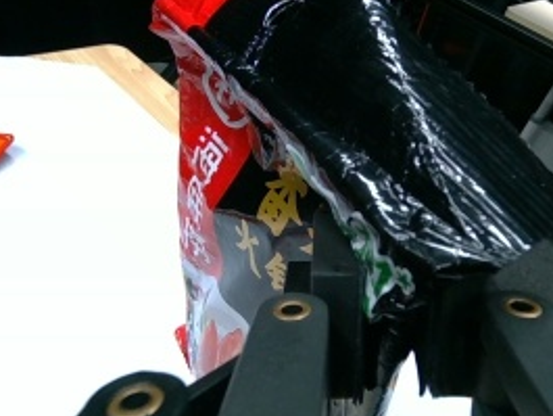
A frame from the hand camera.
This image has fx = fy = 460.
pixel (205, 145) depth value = 15.0 cm
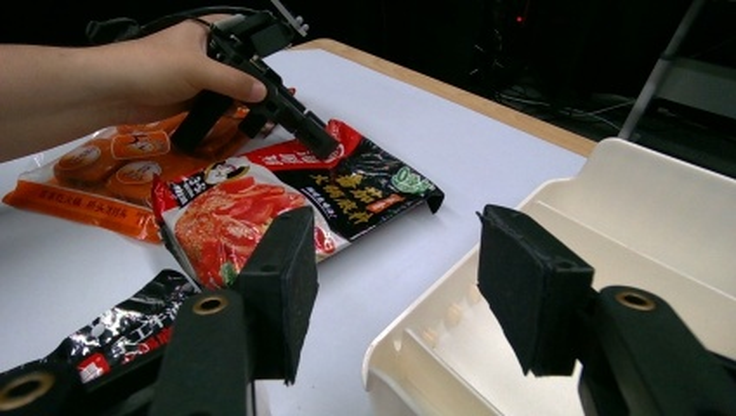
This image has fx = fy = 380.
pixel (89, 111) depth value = 29.4 cm
